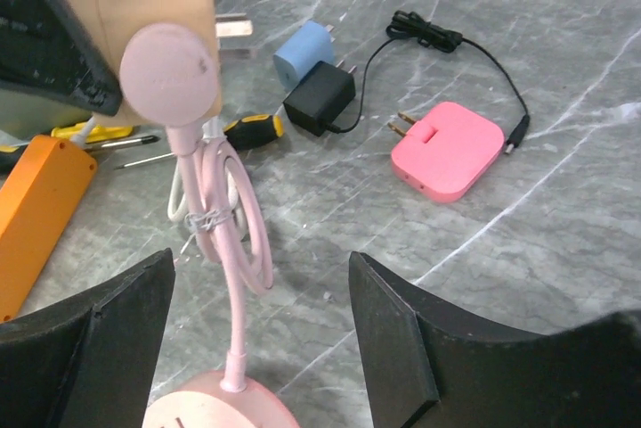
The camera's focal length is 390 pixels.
Question: Planning a pinch grasp on the plug @ x=321, y=95: how wide is it?
Answer: The estimated width of the plug @ x=321, y=95 is 5.4 centimeters.

Question: the pink adapter @ x=447, y=151, width
Answer: The true width of the pink adapter @ x=447, y=151 is 5.9 centimeters.

